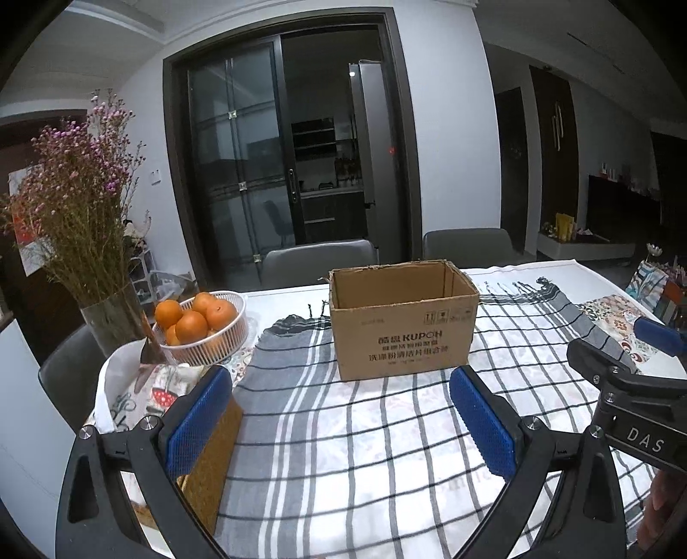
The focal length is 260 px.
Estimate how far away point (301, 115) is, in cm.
290.9
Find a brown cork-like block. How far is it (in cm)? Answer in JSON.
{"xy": [211, 465], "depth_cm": 25.2}
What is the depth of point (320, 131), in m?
3.04
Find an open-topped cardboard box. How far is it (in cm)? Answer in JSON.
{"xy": [404, 327], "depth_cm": 38.3}
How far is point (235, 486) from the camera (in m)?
0.27
